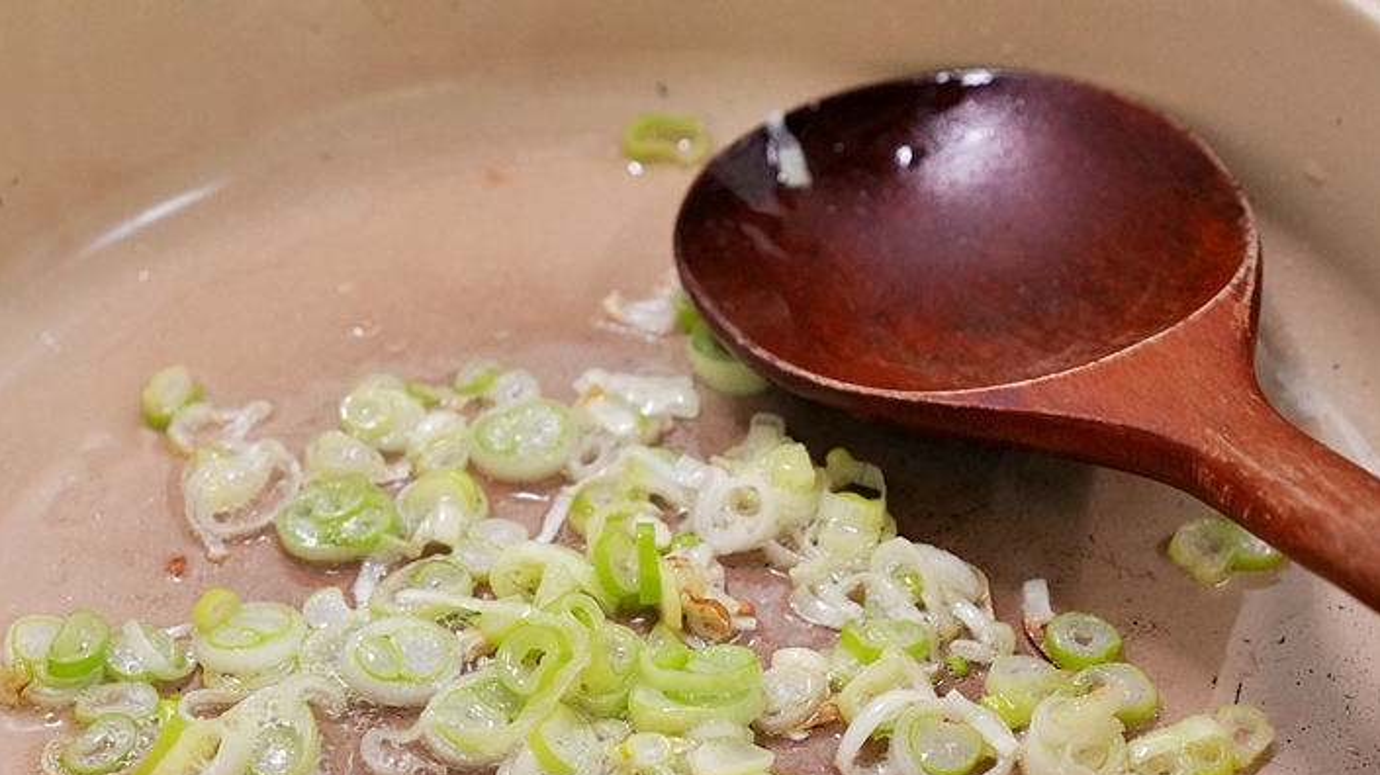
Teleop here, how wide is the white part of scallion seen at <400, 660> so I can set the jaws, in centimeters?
1.6 cm

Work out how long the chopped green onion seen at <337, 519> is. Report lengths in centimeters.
1.7 cm

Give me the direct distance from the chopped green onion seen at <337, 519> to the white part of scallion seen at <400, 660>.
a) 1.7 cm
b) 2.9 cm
b

